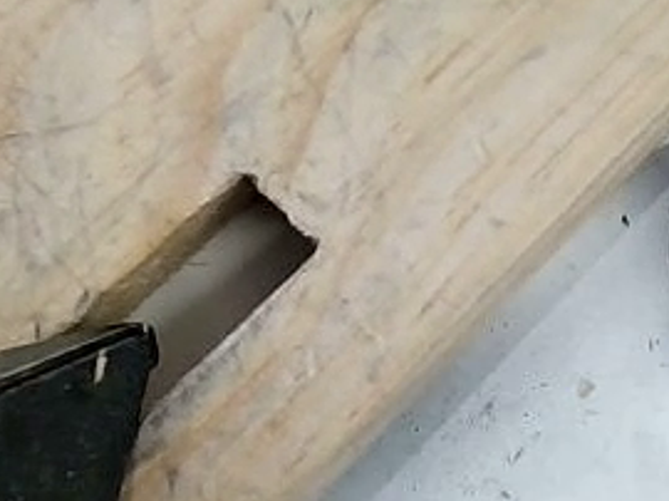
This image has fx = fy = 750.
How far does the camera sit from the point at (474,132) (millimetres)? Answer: Looks like 102 millimetres.
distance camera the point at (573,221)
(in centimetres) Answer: Around 10.2 centimetres.
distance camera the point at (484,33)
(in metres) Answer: Roughly 0.105 metres.
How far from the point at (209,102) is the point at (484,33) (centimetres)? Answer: Straight line: 3.9 centimetres.
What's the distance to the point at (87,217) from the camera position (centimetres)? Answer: 10.1 centimetres.
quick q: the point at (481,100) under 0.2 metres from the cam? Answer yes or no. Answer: yes
